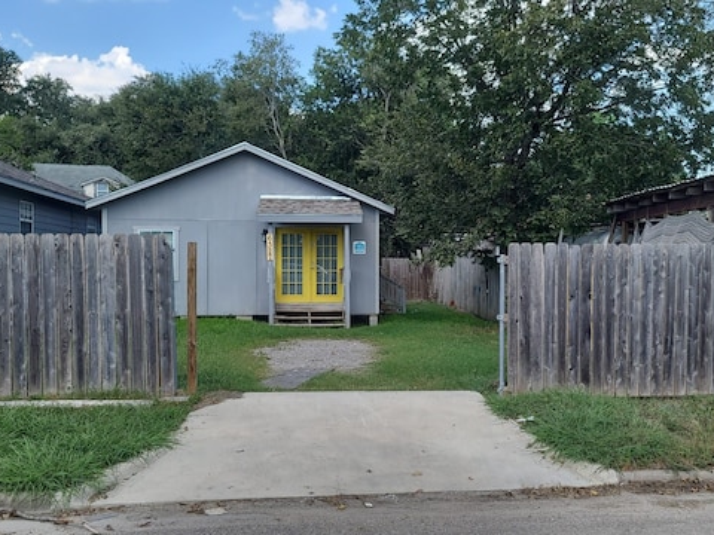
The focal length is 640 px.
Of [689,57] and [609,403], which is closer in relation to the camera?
[609,403]

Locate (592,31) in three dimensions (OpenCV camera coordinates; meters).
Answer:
(5.25, -5.25, 13.87)

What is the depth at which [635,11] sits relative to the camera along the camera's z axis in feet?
46.1

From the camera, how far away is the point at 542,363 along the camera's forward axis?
7.29 meters

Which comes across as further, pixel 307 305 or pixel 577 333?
pixel 307 305

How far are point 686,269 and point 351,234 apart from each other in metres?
10.5

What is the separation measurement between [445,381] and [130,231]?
10.9 meters

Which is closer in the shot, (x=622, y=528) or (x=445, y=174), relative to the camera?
(x=622, y=528)

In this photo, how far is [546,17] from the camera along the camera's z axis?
1369 cm

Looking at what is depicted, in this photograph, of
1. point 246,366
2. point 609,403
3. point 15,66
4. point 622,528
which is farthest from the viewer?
point 15,66

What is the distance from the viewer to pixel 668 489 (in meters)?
4.84

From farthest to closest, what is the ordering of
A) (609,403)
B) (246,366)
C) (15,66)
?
(15,66) > (246,366) > (609,403)

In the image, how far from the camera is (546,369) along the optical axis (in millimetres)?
7292

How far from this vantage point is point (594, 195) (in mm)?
14728

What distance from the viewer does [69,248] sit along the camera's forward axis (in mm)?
7227

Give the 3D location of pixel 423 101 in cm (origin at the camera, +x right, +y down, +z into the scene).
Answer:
(177, -442, 1691)

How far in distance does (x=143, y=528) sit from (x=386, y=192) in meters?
22.7

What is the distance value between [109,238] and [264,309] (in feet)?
31.6

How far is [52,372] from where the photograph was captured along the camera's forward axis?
7.19 metres

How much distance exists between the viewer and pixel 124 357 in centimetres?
726

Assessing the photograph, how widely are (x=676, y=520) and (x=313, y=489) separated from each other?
2.58 meters

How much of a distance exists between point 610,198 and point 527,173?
209cm

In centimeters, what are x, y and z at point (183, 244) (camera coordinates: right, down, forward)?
(-443, -59, 1666)
